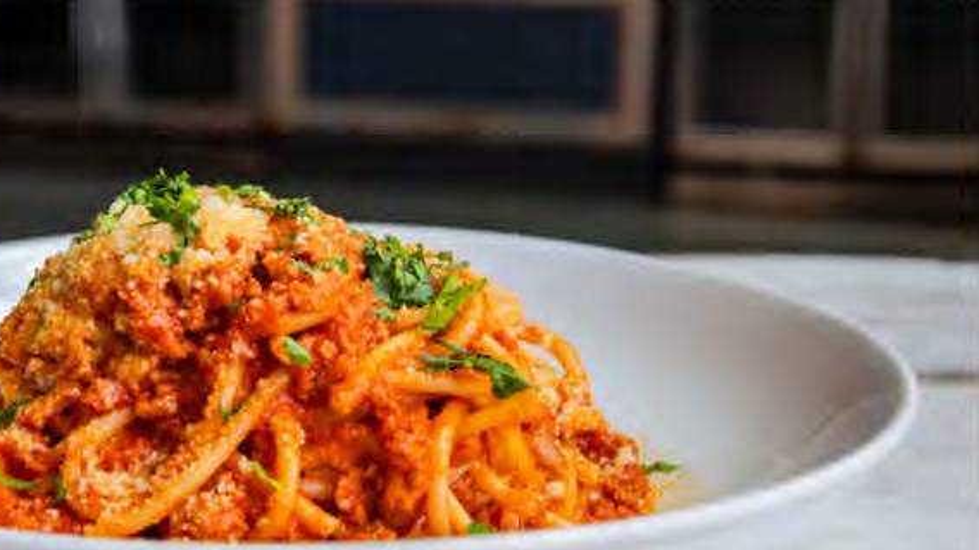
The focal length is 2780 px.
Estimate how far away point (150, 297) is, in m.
0.608
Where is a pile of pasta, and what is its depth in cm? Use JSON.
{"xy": [264, 393], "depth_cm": 60.8}
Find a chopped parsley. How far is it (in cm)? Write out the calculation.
Pixel: (480, 364)
Edge pixels: (424, 354), (528, 385)
Apparent span = sqrt((528 - 424)^2 + (385 - 354)^2) = 109 px
Actual span ≈ 2.4 cm
Depth = focal length * actual span / apparent span = 2780 * 2.4 / 109 = 61.2 cm
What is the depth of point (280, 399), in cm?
61.4
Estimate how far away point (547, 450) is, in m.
0.636
